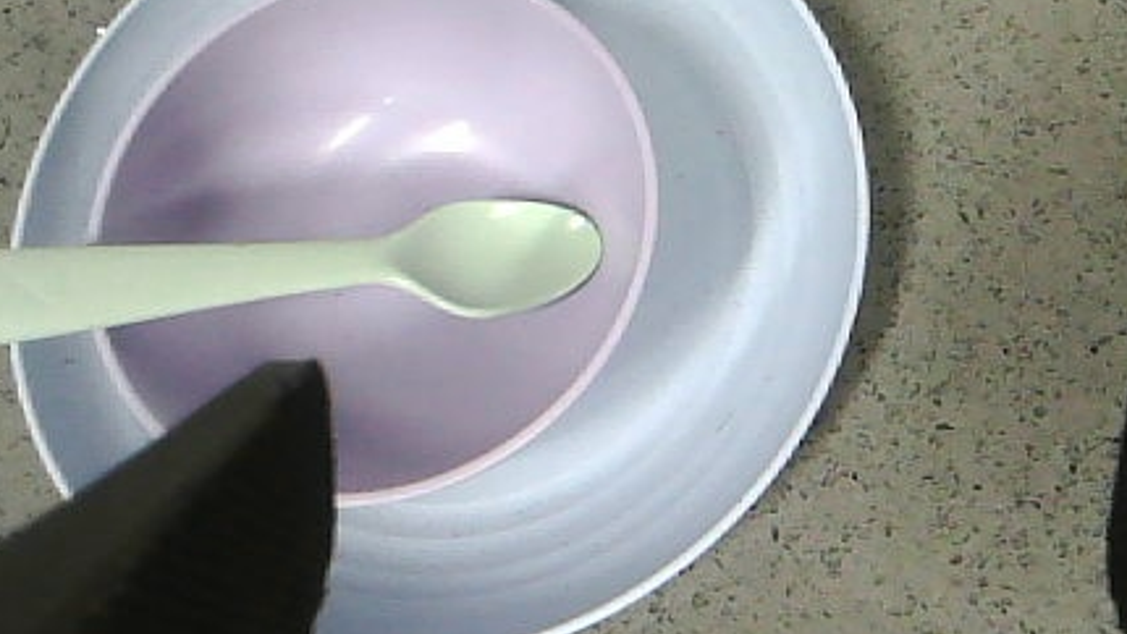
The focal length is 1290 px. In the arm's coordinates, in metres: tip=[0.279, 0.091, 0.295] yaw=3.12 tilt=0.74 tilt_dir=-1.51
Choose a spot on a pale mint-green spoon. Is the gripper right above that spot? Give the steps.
Pale mint-green spoon: at (483, 258)
Going straight down, the gripper lands at: (774, 571)
Error right in the picture ≈ -0.076 m
Error up in the picture ≈ 0.076 m
Picture right, in the arm's axes = (cos(yaw), sin(yaw)) = (cos(3.12), sin(3.12)) = (-1.000, 0.022)
Picture up, in the arm's axes = (-sin(yaw), cos(yaw)) = (-0.022, -1.000)
Move = error right * picture right + error up * picture up = -0.076 * (-1.000, 0.022) + 0.076 * (-0.022, -1.000) = (0.074, -0.078) m
Target = tip + move = (0.279, 0.091) + (0.074, -0.078) = (0.353, 0.013) m
Length of the move = sqrt(0.074^2 + (-0.078)^2) = 0.108 m
Lined up (within 0.02 m)? 0.108 >= 0.02, so no
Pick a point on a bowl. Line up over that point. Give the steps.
Bowl: at (383, 93)
Going straight down, the gripper lands at: (774, 571)
Error right in the picture ≈ -0.109 m
Error up in the picture ≈ 0.126 m
Picture right, in the arm's axes = (cos(yaw), sin(yaw)) = (cos(3.12), sin(3.12)) = (-1.000, 0.022)
Picture up, in the arm's axes = (-sin(yaw), cos(yaw)) = (-0.022, -1.000)
Move = error right * picture right + error up * picture up = -0.109 * (-1.000, 0.022) + 0.126 * (-0.022, -1.000) = (0.106, -0.128) m
Target = tip + move = (0.279, 0.091) + (0.106, -0.128) = (0.385, -0.037) m
Length of the move = sqrt(0.106^2 + (-0.128)^2) = 0.166 m
Lined up already (within 0.02 m)? 0.166 >= 0.02, so no
